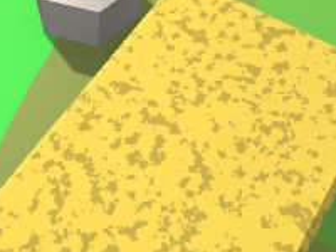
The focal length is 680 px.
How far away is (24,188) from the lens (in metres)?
0.15

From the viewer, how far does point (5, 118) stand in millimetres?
198

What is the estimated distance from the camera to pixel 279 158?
0.16 meters

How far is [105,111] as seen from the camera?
0.543 ft

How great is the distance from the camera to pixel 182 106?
168 millimetres

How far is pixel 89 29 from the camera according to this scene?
0.21 metres

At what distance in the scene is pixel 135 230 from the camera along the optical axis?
0.492ft

